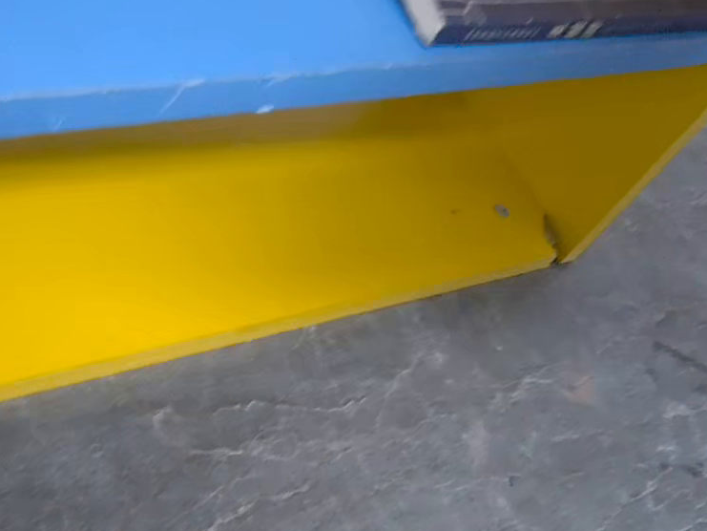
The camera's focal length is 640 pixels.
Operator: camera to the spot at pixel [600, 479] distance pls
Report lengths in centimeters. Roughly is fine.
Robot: That's 35 centimeters.
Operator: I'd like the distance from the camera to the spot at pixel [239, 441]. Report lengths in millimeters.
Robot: Looks like 279 millimeters.
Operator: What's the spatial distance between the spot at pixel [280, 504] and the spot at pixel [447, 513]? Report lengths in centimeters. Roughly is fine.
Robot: About 8 centimeters apart.
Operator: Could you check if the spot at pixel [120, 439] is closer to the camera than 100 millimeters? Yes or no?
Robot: no
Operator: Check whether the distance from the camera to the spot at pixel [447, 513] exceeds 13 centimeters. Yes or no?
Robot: yes
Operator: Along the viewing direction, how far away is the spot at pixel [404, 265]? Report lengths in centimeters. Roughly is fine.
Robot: I'd say 37 centimeters.
